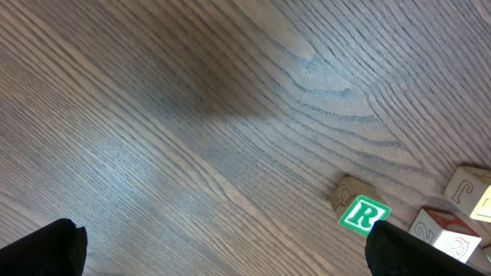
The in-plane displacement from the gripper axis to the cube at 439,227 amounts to 177 millimetres right and 90 millimetres down.
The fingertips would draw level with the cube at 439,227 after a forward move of 97 millimetres.
